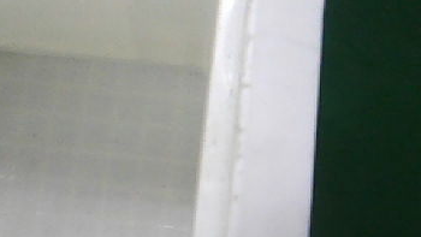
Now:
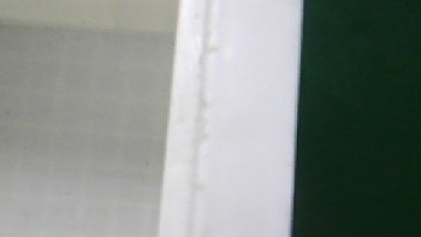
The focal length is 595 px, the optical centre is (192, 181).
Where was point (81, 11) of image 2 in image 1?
[105, 44]
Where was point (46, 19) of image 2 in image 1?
[72, 50]
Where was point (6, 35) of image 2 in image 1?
[34, 64]
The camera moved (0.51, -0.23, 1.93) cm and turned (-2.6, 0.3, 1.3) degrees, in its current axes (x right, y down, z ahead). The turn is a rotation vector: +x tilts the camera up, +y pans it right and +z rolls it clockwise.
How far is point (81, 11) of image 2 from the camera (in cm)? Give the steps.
Match in image 1: (105, 44)
Lens distortion: small
Corrected for the turn = (105, 44) rotated by (2.6, -0.3, -1.3) degrees = (97, 17)
Shift in x = 97 - 81 = 16 px
Pixels from centre = 97 - 192 = -95 px
Depth = (focal length × move right - pixels from centre × move ahead) / shift = (595 × 0.51 - (-95) × 1.93) / 16 = (303.45 - (-183.35)) / 16 = 486.8 / 16 = 30.4 cm
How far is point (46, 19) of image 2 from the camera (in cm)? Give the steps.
Match in image 1: (72, 50)
Lens distortion: small
Corrected for the turn = (72, 50) rotated by (2.6, -0.3, -1.3) degrees = (64, 24)
Shift in x = 64 - 46 = 18 px
Pixels from centre = 64 - 192 = -128 px
Depth = (focal length × move right - pixels from centre × move ahead) / shift = (595 × 0.51 - (-128) × 1.93) / 18 = (303.45 - (-247.04)) / 18 = 550.49 / 18 = 30.6 cm
